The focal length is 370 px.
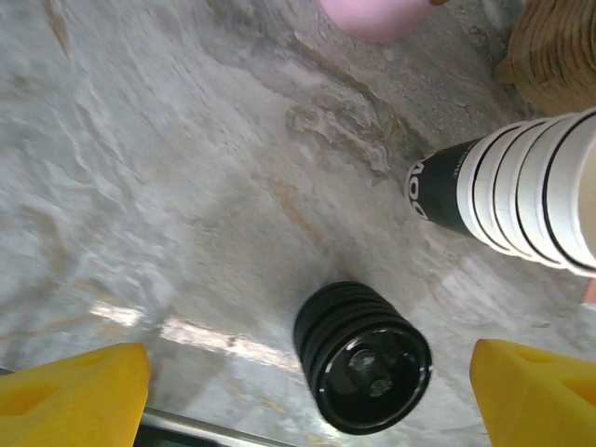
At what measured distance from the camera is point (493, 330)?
0.378 meters

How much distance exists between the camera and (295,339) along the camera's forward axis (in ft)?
0.987

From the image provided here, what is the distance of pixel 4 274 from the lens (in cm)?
27.3

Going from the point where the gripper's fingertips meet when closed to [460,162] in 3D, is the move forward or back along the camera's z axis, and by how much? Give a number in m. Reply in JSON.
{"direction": "forward", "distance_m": 0.153}

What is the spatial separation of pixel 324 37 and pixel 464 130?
15.7 centimetres

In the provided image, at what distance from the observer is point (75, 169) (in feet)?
0.909

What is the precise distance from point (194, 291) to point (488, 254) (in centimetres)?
28.6

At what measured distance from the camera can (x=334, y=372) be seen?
262mm

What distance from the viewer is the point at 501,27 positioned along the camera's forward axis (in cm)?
34.4

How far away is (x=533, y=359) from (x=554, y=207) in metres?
0.126

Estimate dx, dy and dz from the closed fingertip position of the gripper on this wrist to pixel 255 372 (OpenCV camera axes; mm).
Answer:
(-43, 98, 232)

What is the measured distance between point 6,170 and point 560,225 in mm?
357

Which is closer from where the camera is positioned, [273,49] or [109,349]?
[109,349]

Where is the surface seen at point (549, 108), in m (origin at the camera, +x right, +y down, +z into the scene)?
(0.211, -0.098, 0.308)

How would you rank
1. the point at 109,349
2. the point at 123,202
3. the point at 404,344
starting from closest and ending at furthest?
the point at 109,349 < the point at 404,344 < the point at 123,202

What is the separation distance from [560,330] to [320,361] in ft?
1.033

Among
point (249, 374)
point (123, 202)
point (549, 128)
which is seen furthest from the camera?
point (249, 374)

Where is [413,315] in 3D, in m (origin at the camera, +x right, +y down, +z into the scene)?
(0.109, 0.089, 0.355)

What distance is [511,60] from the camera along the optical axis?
0.979 feet

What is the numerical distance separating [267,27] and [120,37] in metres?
0.114

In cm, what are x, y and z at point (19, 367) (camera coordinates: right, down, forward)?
(-22.1, 11.2, 28.2)

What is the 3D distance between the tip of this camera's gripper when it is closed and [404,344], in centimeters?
19.4

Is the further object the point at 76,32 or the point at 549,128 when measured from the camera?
the point at 76,32

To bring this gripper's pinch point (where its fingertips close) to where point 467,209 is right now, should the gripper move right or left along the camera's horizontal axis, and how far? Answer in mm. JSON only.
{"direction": "right", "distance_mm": 106}

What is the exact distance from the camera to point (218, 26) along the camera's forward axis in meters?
0.289

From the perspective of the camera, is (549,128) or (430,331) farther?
(430,331)

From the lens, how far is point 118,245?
0.289 m
